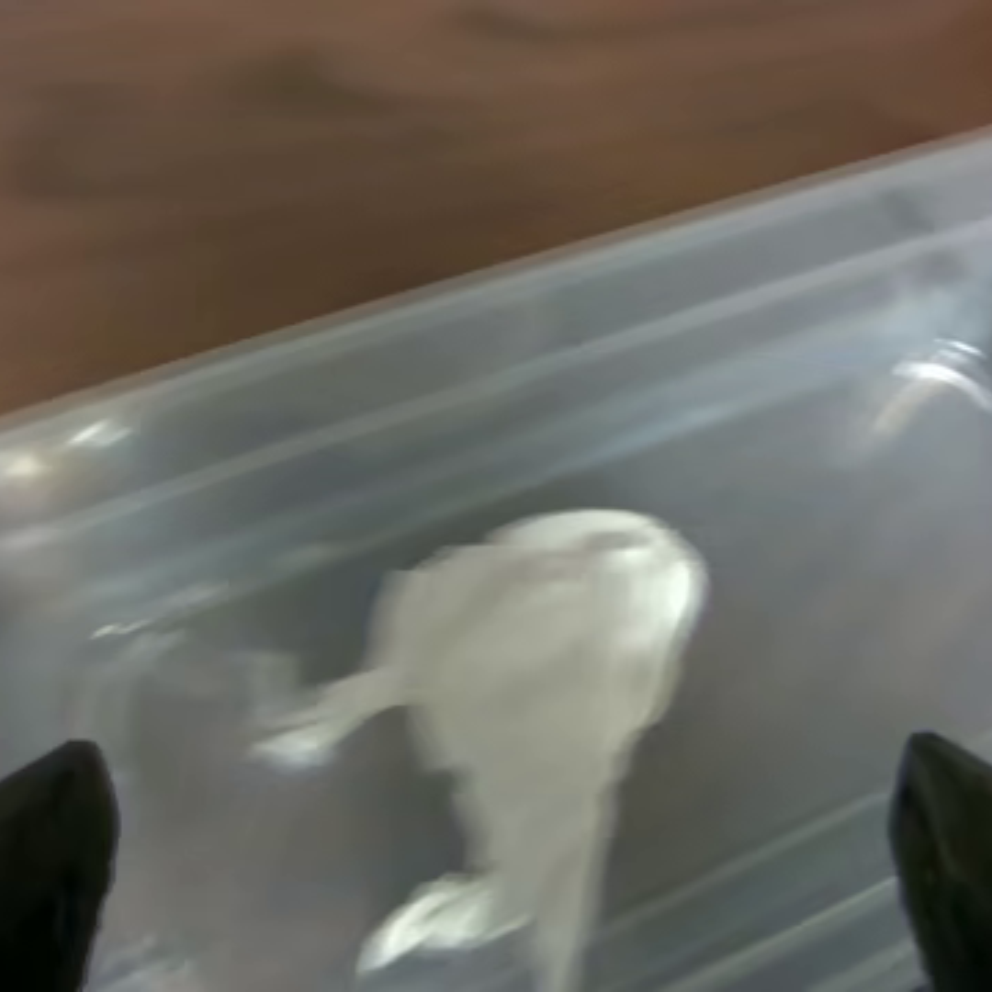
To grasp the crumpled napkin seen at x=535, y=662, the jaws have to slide right.
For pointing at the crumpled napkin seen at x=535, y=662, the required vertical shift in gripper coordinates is down.
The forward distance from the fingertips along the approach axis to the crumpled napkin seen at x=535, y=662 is 4.7 inches.
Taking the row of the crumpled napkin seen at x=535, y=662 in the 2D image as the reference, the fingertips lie below it.
